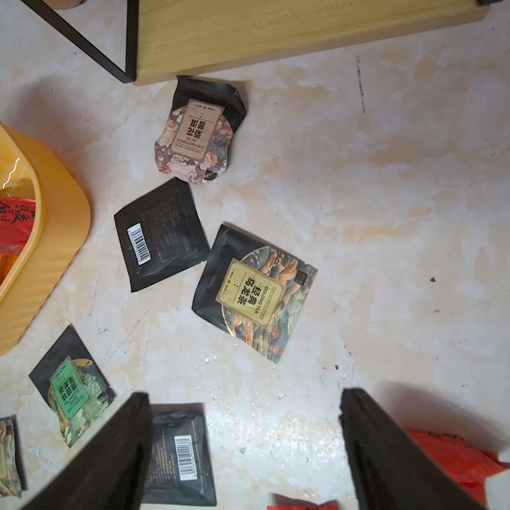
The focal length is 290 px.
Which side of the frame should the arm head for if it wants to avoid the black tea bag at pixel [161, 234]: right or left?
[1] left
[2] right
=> 2
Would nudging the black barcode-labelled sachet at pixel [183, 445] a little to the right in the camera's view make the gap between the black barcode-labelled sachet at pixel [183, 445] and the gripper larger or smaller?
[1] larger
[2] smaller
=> 2
